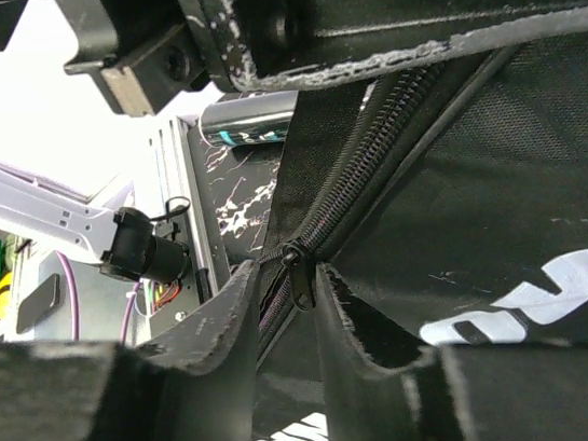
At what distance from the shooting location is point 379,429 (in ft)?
0.18

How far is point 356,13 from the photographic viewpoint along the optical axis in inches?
2.75

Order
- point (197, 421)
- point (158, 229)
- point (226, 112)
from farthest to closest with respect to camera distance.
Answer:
point (158, 229) > point (226, 112) > point (197, 421)

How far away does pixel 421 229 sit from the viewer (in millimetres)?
145

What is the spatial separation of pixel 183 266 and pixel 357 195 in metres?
0.53

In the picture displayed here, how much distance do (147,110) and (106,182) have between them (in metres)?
0.88

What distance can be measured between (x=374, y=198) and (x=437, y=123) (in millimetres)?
31

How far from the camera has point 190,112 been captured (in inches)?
30.81

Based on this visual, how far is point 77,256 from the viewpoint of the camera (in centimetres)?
49.3

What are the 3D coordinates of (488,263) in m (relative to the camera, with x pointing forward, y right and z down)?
(0.154, 0.071, 0.016)

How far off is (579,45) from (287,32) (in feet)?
0.21

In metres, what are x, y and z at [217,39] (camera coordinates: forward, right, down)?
(0.068, -0.012, -0.029)

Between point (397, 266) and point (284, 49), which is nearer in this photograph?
point (284, 49)

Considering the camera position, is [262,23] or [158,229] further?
[158,229]

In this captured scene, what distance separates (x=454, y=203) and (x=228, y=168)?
546mm

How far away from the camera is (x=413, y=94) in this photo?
9.9 cm

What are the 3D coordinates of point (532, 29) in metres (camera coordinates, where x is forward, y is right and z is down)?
(0.064, 0.037, -0.029)

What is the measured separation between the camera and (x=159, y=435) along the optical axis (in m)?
0.05

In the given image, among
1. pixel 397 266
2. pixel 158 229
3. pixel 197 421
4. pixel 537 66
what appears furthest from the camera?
pixel 158 229

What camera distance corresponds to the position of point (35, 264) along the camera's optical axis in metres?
0.94

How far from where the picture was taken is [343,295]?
0.11 metres

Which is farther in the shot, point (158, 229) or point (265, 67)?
point (158, 229)

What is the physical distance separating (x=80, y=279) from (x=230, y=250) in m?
0.39
